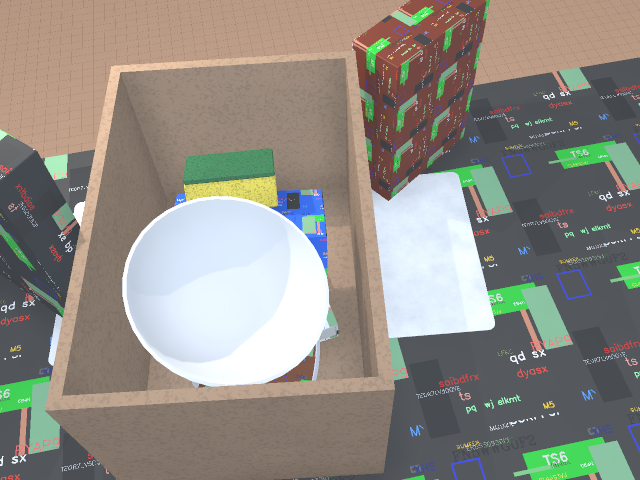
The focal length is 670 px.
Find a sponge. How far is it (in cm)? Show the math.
Location: (232, 176)
Endpoints: (184, 186), (274, 177)
Size in pixels = √((274 - 184)² + (186 - 177)²) = 90 px
Actual size ≈ 8.8 cm
Depth = focal length · actual size / size in pixels = 670 · 8.8 / 90 = 65.5 cm
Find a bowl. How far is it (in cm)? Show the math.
Location: (225, 291)
Endpoints: (123, 297), (327, 284)
Size in pixels = √((327 - 123)² + (297 - 284)²) = 204 px
Actual size ≈ 17.5 cm
Depth = focal length · actual size / size in pixels = 670 · 17.5 / 204 = 57.5 cm
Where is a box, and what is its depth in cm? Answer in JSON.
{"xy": [417, 85], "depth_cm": 74.1}
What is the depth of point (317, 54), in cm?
70.9
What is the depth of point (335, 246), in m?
0.83
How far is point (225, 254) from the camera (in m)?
0.63
